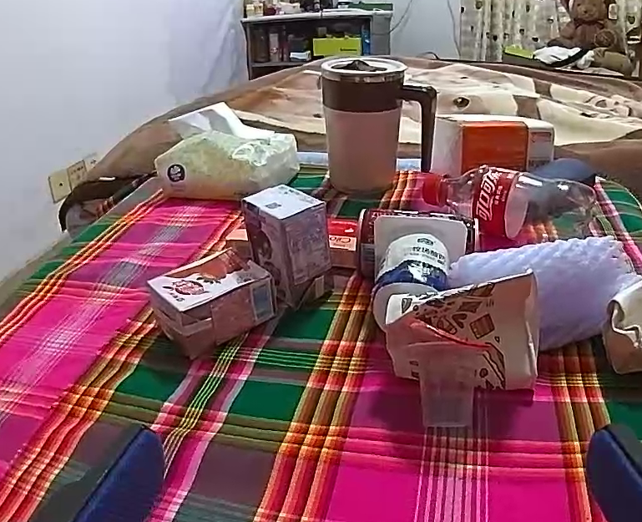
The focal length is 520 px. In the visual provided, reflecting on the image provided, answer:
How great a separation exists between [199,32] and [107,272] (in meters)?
2.038

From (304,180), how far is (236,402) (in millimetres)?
344

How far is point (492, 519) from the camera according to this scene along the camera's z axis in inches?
7.52

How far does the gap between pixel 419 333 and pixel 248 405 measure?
0.330 ft

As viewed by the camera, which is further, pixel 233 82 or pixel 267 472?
pixel 233 82

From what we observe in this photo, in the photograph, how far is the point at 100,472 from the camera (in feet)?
0.287

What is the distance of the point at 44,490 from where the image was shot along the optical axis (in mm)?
215

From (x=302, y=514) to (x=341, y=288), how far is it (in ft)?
0.617

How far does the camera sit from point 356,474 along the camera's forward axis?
22.2 cm

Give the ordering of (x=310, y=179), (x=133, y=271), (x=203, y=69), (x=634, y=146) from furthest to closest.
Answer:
(x=203, y=69) → (x=634, y=146) → (x=310, y=179) → (x=133, y=271)

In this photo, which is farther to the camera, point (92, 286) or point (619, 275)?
point (92, 286)

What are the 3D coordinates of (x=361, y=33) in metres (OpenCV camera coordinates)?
(0.184, -1.149, 2.416)

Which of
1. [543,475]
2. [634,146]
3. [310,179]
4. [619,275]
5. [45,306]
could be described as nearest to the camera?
[543,475]

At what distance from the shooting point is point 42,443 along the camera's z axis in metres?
0.243

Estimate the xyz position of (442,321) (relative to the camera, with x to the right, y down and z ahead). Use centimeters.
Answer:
(6.3, 3.1, 26.2)

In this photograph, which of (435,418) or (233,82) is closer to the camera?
(435,418)

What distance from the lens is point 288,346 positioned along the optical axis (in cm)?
31.5

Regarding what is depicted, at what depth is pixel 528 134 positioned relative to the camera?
51.5 centimetres

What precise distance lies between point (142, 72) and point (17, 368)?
1.758 metres

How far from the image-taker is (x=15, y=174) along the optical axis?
1.305 m

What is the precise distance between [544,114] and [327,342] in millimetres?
921

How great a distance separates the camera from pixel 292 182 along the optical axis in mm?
574

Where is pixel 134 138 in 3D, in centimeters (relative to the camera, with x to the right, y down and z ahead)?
(-36.5, -23.8, 93.5)
